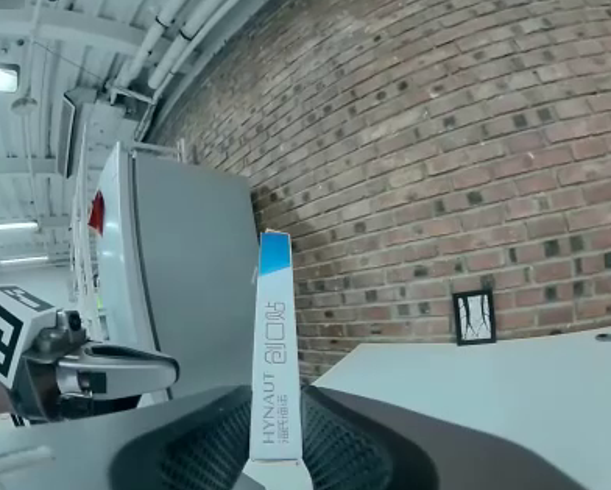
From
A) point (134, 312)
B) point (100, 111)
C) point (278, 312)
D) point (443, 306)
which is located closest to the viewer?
point (278, 312)

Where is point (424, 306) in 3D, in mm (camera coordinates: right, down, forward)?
(376, 184, 686)

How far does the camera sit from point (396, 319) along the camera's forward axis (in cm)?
73.6

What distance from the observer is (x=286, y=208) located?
0.996 metres

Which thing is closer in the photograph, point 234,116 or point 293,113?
point 293,113

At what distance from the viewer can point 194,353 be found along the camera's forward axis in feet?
2.105

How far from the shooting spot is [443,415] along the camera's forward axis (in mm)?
324

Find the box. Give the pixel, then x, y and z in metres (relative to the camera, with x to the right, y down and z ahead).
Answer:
[271, 359], at (-0.016, 0.056, 0.106)

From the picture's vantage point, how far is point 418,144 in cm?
69.2

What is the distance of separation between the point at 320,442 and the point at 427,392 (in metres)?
0.474

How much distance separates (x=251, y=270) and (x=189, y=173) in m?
0.443

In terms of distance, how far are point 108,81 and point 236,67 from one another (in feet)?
4.144

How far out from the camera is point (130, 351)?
188mm

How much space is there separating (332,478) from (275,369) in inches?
2.16

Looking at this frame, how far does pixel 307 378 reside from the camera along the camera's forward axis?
3.084ft

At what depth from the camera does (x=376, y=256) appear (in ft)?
2.556

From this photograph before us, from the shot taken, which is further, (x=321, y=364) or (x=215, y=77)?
(x=215, y=77)

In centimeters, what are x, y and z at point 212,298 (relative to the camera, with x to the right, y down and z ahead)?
(-31.8, 18.2, 75.1)
